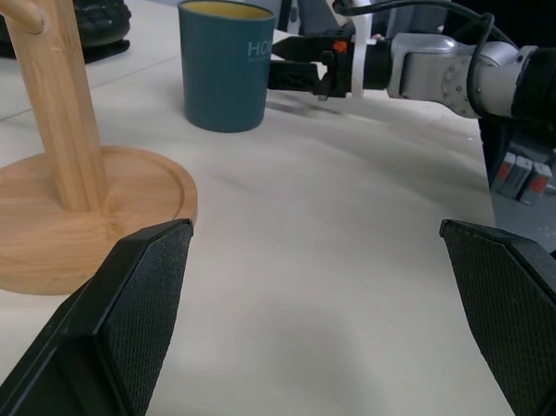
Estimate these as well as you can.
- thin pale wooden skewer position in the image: thin pale wooden skewer not visible
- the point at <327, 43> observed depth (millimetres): 357
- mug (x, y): <223, 67>
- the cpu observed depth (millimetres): not in view
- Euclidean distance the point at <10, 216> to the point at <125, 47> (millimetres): 357
